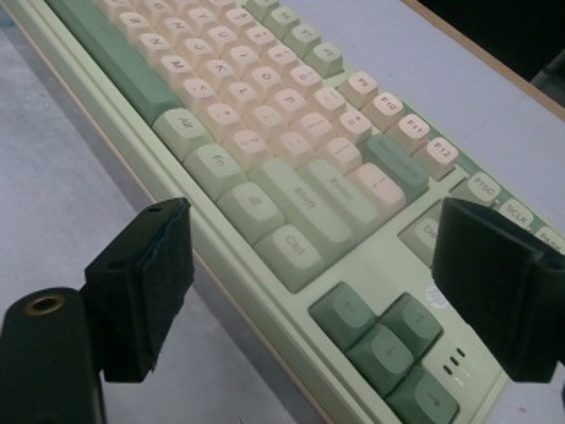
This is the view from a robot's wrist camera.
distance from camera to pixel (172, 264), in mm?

approx. 84 millimetres

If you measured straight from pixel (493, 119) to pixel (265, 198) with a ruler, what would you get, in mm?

approx. 261 millimetres

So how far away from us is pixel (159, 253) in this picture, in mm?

approx. 76 millimetres

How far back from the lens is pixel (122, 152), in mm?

approx. 167 millimetres

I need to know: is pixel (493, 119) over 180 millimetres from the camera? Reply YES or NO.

YES

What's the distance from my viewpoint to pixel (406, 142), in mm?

approx. 196 millimetres

